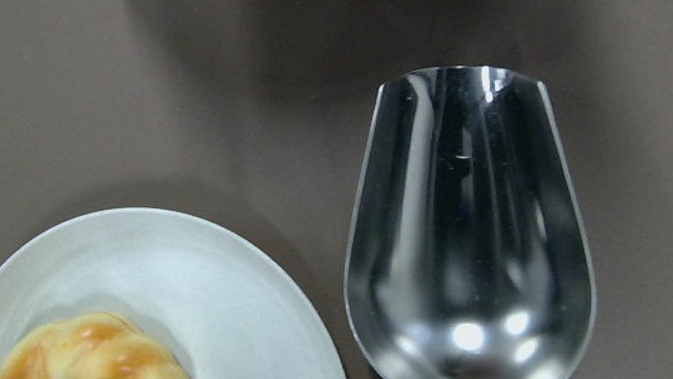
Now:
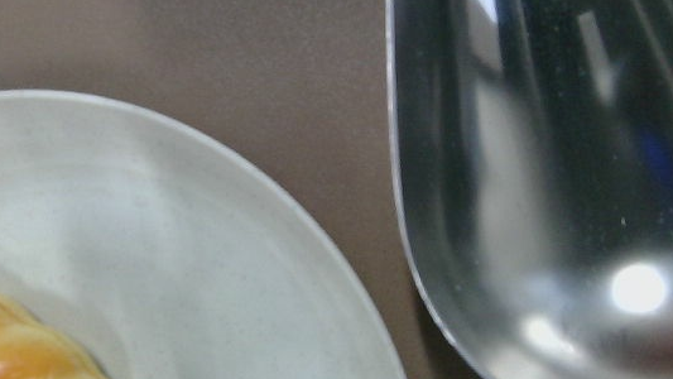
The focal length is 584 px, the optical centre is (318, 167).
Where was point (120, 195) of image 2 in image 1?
[192, 261]
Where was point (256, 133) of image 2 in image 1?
[272, 229]
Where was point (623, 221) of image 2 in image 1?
[472, 296]
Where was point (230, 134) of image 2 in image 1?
[257, 229]
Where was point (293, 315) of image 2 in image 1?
[288, 337]
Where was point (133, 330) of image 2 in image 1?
[195, 340]
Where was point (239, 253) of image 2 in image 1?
[259, 299]
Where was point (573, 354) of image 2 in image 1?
[430, 368]
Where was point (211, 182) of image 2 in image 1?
[245, 259]
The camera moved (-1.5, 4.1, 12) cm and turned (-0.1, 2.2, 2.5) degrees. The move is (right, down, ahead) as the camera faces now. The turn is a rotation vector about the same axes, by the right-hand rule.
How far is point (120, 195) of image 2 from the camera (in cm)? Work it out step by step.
Same point in image 1: (192, 261)
Lens distortion: small
With the camera's turn undone = (192, 261) rotated by (0.1, -2.2, -2.5) degrees = (173, 267)
Disparity in y = 267 - 195 = 72 px
Pixels from centre = 267 - 167 = 100 px
Depth = (focal length * move down - pixels from centre * move ahead) / disparity = (584 * 4.1 - 100 * 12) / 72 = (2394.4 - 1200) / 72 = 1194.4 / 72 = 16.6 cm
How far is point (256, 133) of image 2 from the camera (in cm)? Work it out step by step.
Same point in image 1: (272, 229)
Lens distortion: small
With the camera's turn undone = (272, 229) rotated by (0.1, -2.2, -2.5) degrees = (252, 231)
Disparity in y = 231 - 133 = 98 px
Pixels from centre = 231 - 167 = 64 px
Depth = (focal length * move down - pixels from centre * move ahead) / disparity = (584 * 4.1 - 64 * 12) / 98 = (2394.4 - 768) / 98 = 1626.4 / 98 = 16.6 cm
